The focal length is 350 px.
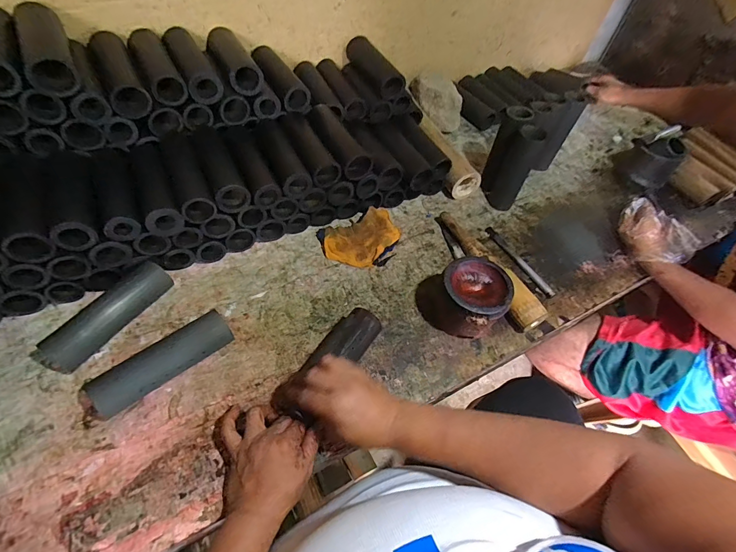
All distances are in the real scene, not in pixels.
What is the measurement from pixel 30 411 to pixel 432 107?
97.4cm

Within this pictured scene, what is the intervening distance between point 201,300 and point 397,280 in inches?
13.36

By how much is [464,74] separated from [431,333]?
862mm

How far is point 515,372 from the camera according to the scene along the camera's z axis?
3.816ft

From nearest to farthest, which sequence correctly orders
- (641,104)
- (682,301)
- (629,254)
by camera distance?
1. (682,301)
2. (629,254)
3. (641,104)

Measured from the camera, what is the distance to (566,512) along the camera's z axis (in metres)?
0.32

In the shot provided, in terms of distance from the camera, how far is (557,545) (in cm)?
25.6

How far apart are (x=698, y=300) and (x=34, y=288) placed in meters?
1.06

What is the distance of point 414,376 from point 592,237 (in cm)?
55.2

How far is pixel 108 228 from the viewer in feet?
1.68

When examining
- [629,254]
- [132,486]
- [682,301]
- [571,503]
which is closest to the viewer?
[571,503]

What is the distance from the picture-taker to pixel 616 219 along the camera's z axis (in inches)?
31.79

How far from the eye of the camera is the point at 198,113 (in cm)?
65.3

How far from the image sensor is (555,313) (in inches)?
24.93

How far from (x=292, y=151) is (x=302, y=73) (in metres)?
0.28

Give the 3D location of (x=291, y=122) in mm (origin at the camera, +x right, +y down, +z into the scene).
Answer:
(-149, -299, 689)

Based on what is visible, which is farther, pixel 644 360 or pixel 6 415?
pixel 644 360

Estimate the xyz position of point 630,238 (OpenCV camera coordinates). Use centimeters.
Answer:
(54.8, -7.9, 74.1)

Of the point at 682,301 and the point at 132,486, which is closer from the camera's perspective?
the point at 132,486

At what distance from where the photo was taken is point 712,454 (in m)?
0.67

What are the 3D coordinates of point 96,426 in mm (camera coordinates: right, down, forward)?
(-354, 197, 463)

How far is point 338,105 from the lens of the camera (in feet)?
2.43

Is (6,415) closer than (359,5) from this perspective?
Yes
